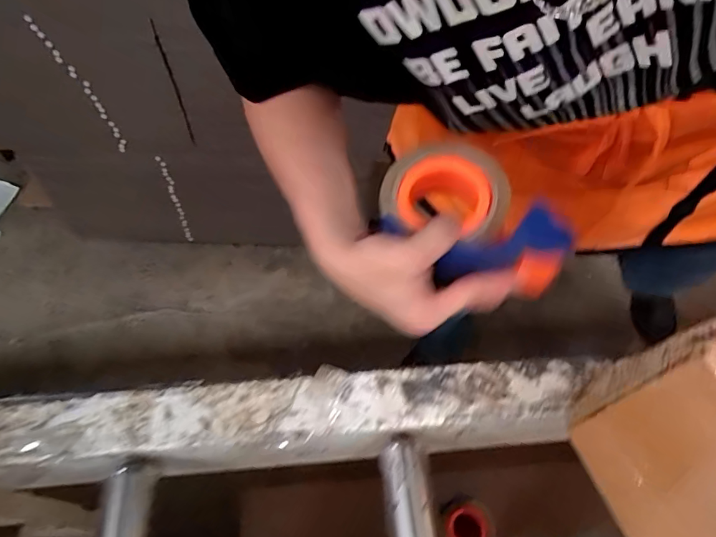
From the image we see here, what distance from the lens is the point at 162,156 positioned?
105.6cm

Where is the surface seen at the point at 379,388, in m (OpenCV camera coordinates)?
(0.017, 0.096, 0.375)

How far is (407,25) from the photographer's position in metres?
0.249

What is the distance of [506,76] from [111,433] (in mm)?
362

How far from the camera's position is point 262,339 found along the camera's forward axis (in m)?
1.269

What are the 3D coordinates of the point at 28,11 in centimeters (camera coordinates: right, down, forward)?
(-56.2, -43.9, 79.8)

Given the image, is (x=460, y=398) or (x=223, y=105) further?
(x=223, y=105)

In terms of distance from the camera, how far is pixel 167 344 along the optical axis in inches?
48.84

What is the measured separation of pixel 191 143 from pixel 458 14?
87.2 centimetres

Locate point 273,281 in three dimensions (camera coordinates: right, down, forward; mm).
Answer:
(-250, 38, 1387)

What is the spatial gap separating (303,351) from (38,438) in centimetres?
86.6

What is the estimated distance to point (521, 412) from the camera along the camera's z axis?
1.215 ft

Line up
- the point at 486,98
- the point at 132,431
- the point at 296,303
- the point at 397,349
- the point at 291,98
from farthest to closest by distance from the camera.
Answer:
the point at 296,303
the point at 397,349
the point at 291,98
the point at 132,431
the point at 486,98

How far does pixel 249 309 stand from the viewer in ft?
4.406

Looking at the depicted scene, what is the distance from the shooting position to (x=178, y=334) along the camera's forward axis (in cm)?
127.0

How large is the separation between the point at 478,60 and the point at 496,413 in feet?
0.831

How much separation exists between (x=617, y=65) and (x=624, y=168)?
0.632ft

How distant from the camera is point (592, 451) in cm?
33.0

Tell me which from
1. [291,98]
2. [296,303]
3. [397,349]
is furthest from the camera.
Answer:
[296,303]

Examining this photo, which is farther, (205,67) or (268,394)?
(205,67)

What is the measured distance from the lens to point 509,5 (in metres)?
0.222

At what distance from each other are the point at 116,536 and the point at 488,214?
1.146 ft

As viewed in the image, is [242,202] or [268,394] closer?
[268,394]
